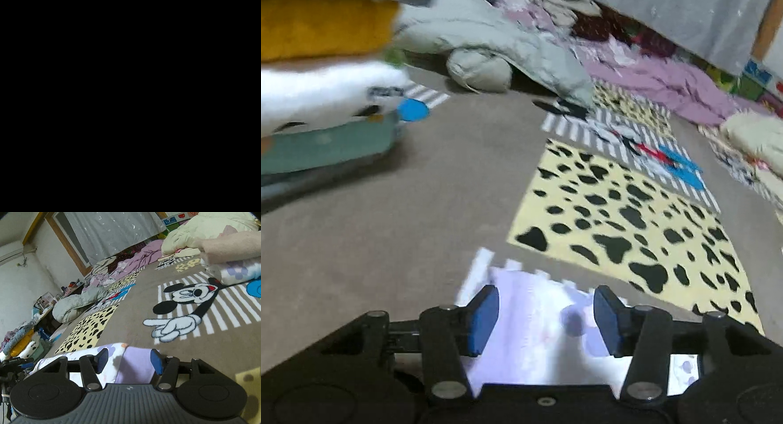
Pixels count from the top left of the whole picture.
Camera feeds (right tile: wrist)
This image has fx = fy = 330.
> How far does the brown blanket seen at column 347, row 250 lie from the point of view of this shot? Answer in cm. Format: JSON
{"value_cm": 22.2}
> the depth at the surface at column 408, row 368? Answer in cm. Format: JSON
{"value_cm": 16.8}
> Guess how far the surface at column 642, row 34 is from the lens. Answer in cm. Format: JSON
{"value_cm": 135.2}
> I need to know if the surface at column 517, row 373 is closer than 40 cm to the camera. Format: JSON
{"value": true}
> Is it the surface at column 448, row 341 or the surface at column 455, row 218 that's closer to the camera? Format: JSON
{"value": "surface at column 448, row 341"}
